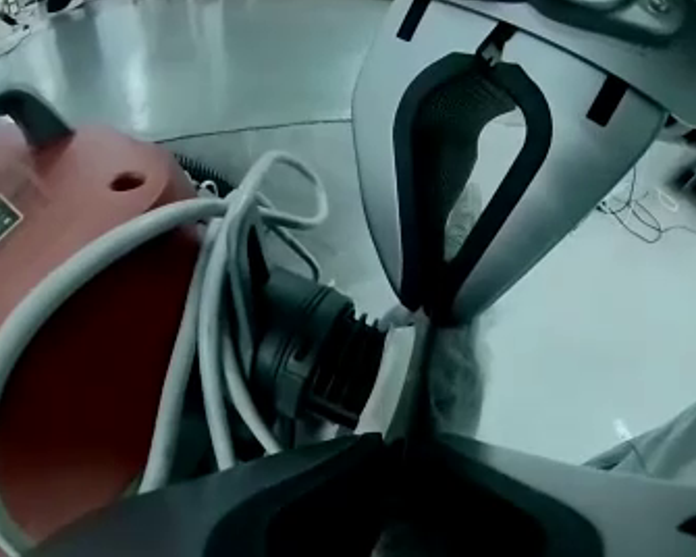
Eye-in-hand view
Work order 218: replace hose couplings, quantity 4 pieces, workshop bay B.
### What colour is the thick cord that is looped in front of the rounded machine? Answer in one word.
White

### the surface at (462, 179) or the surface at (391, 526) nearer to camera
The surface at (391, 526).

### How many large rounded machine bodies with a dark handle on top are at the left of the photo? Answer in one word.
One

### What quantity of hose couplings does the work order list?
The work order lists 4 pieces.

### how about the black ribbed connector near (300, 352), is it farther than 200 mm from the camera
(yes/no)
No.

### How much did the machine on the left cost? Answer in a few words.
Can't tell from the photo.

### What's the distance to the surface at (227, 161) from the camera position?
390 mm.

